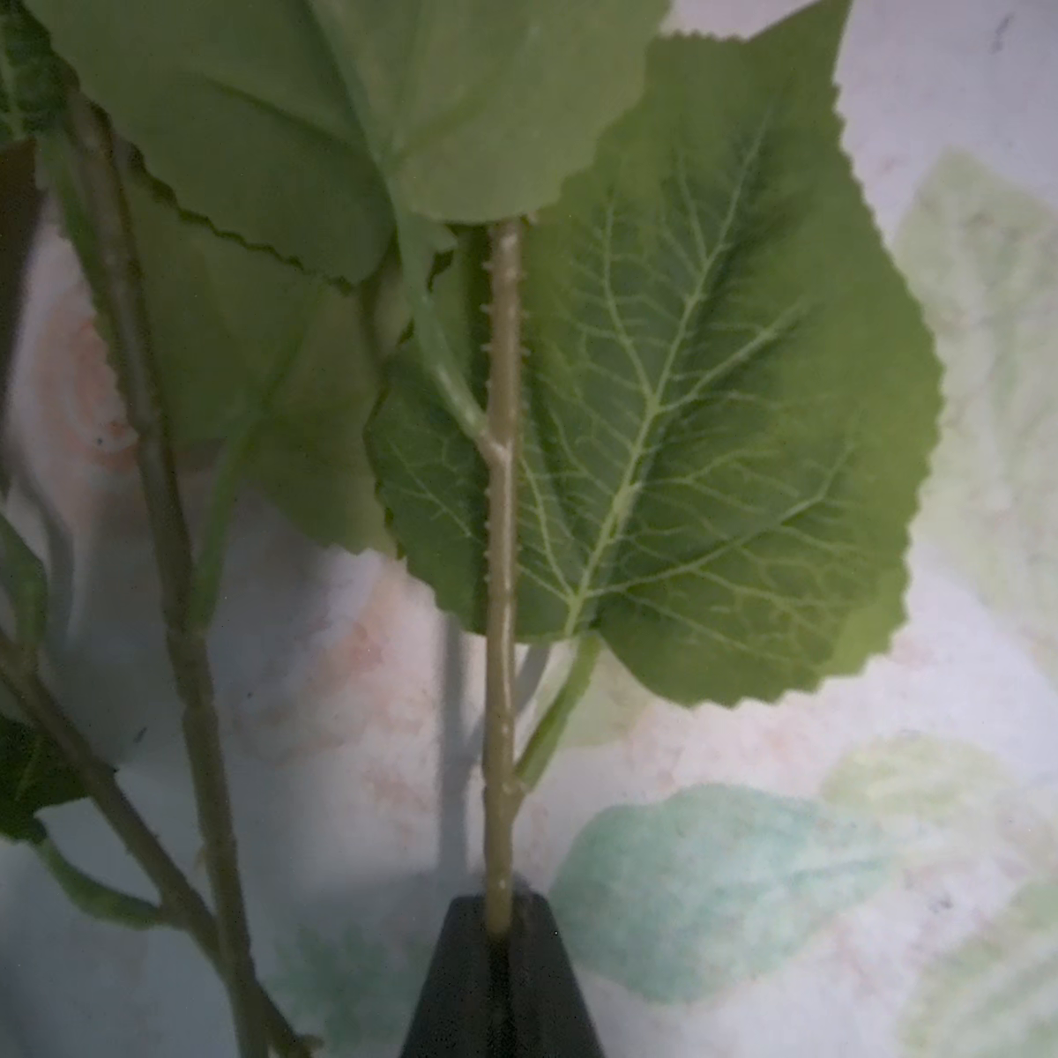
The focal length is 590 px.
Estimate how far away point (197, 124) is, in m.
0.074
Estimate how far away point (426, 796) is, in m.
0.098
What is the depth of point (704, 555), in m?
0.079
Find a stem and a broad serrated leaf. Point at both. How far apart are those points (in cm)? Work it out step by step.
Stem: at (500, 446), depth ≈ 8.0 cm
Broad serrated leaf: at (729, 431), depth ≈ 7.7 cm
Offset in the image plane ≈ 3.0 cm
Depth offset = 8.0 - 7.7 = 0.3 cm
Total distance = √(offset in the image plane² + depth offset²) = √(3.0² + 0.3²) = 3.0 cm
